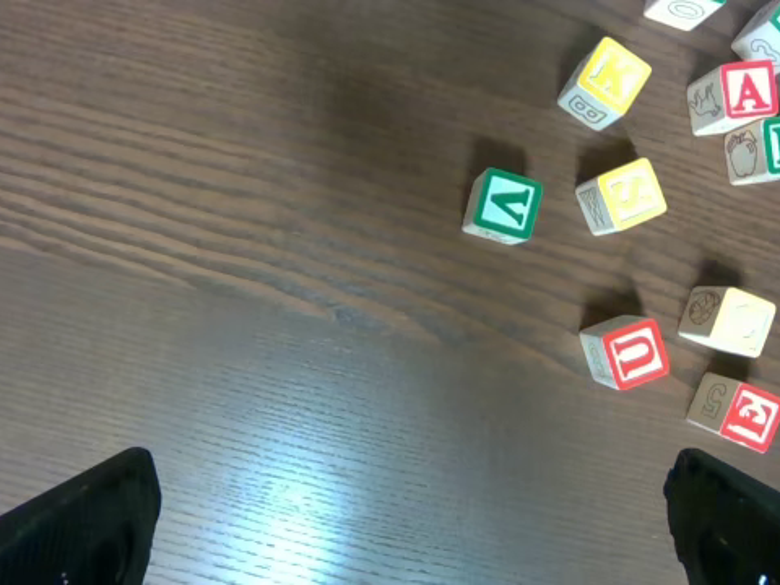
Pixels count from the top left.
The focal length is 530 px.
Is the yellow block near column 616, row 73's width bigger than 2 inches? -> no
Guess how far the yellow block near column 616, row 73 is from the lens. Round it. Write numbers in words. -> ten inches
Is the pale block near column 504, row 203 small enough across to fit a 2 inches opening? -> yes
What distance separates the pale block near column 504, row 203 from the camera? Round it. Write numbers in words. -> ten inches
